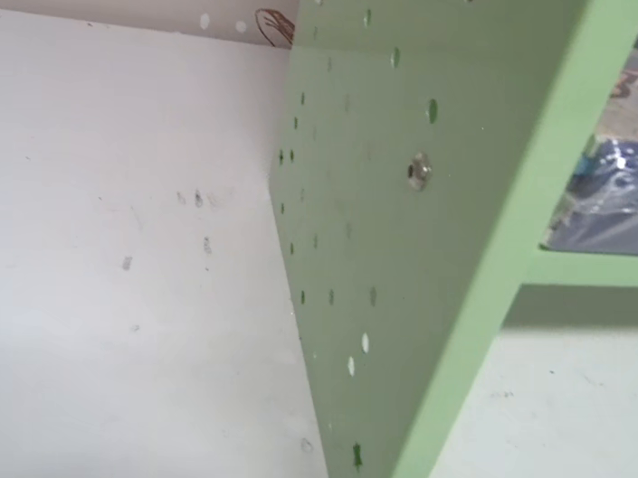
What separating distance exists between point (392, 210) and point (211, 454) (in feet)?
0.36

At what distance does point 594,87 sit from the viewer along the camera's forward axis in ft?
0.36

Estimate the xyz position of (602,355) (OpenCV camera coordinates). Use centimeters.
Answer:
(13.8, 5.1, 31.1)

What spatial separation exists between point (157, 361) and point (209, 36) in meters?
0.34

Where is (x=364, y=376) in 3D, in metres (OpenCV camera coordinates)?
(0.014, 0.039, 0.197)

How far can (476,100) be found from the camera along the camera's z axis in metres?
0.13

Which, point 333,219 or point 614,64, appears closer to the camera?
point 614,64

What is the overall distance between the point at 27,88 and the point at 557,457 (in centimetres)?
35.3

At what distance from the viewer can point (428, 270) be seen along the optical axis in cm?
15.6

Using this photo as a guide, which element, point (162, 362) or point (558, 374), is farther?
point (558, 374)

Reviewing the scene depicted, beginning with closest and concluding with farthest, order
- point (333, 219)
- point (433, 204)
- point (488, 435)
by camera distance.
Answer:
point (433, 204) < point (333, 219) < point (488, 435)

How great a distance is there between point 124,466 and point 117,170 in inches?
6.65

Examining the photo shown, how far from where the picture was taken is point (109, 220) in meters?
0.30

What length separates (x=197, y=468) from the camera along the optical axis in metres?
0.22

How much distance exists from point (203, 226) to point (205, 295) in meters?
0.05

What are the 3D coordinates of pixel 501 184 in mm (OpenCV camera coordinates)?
(37, -11, 124)

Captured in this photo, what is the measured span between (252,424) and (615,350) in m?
0.19

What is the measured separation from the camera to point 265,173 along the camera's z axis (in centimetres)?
36.8

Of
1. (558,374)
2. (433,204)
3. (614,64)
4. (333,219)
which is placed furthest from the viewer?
(558,374)

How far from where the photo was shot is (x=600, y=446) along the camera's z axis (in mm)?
268

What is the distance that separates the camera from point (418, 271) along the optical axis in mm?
162

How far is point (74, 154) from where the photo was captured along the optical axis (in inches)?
13.34
